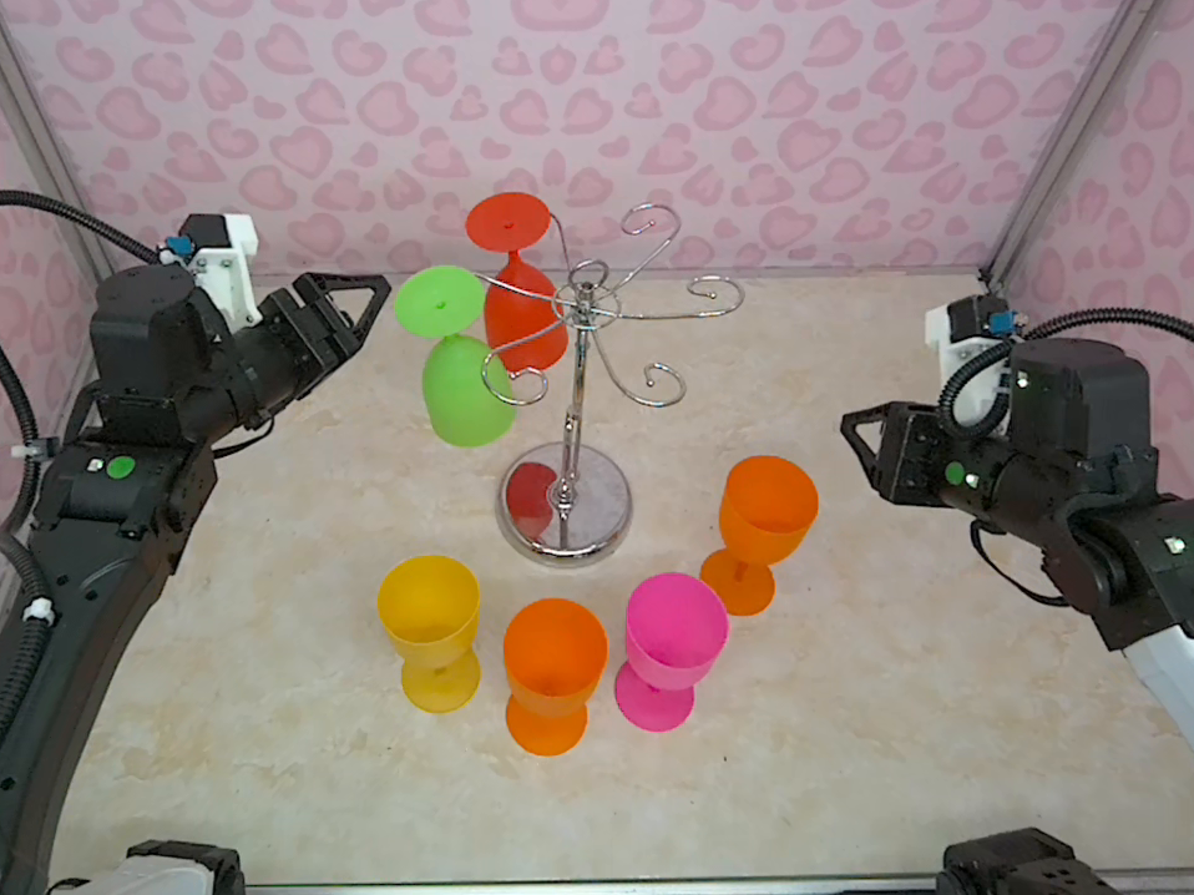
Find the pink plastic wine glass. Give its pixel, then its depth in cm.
(674, 627), 80.5 cm
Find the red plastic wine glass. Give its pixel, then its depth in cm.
(531, 330), 74.2 cm
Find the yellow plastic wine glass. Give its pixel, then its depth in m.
(431, 617), 0.832 m
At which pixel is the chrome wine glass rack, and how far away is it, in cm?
(552, 496), 100.5 cm
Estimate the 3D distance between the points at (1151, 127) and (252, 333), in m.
0.96
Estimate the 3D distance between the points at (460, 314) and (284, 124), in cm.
47.1
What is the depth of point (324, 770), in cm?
84.1
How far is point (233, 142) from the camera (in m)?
1.10
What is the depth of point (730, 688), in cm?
88.8
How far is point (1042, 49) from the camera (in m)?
1.02
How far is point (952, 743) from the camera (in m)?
0.86
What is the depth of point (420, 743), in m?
0.86
